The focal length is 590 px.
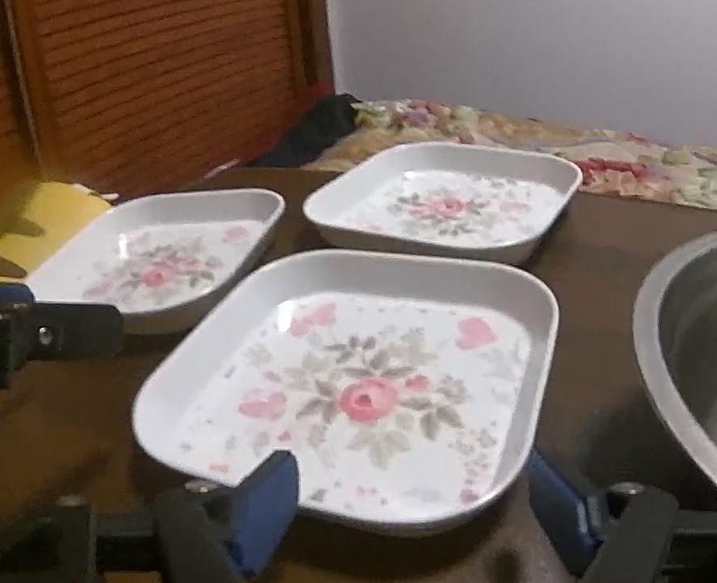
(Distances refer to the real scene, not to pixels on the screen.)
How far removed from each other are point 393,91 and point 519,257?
2.113 metres

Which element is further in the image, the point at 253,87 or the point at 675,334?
the point at 253,87

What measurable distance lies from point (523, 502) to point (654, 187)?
1.031 meters

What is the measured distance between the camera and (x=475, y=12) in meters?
1.954

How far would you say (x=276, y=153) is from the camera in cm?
119.0

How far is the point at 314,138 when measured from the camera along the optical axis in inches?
49.41

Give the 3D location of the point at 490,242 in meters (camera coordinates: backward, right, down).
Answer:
(-0.326, 0.073, -0.027)

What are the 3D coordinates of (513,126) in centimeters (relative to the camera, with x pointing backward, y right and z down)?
(-138.6, 37.2, -40.8)

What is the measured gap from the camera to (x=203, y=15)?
1.031 m

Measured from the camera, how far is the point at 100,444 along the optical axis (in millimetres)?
224

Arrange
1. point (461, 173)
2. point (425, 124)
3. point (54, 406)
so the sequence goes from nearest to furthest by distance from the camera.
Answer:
1. point (54, 406)
2. point (461, 173)
3. point (425, 124)

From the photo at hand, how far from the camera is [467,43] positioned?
202.7 cm

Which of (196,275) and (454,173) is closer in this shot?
(196,275)

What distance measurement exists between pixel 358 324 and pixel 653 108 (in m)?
1.964

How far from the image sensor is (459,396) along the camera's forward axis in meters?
0.220

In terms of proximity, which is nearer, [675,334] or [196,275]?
[675,334]

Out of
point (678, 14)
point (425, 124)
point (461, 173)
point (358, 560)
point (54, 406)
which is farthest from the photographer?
point (678, 14)

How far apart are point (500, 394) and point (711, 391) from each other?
8.1 cm

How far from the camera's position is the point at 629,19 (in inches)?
67.40

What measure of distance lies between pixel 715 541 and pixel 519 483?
0.111 metres

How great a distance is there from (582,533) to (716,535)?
0.023m

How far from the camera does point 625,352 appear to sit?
0.766 ft

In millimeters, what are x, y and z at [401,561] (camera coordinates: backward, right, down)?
(-163, 12, 80)
